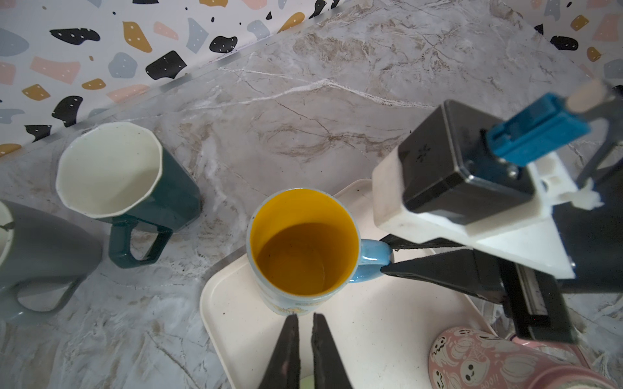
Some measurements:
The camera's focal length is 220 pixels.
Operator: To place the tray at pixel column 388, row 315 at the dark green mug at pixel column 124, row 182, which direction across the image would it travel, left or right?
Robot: left
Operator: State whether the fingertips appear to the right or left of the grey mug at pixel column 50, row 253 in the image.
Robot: right
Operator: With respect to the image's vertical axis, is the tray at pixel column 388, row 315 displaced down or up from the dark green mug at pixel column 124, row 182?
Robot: down
